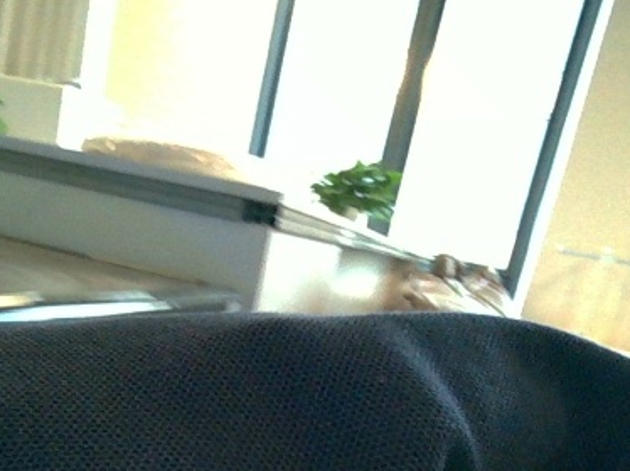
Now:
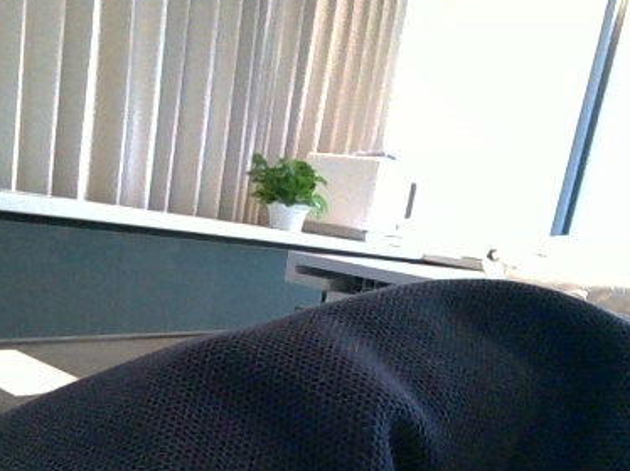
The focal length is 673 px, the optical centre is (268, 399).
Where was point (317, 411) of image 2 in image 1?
moved
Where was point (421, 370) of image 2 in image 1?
on the gripper
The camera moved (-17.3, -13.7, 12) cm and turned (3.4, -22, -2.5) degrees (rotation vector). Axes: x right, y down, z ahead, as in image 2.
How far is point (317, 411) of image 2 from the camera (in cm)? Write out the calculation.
Same point in image 1: it moved, so can't triangulate
Estimated depth: about 7.4 cm
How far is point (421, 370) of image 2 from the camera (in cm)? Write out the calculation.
Same point in image 1: it moves with the camera, so can't triangulate
Estimated depth: about 8.5 cm
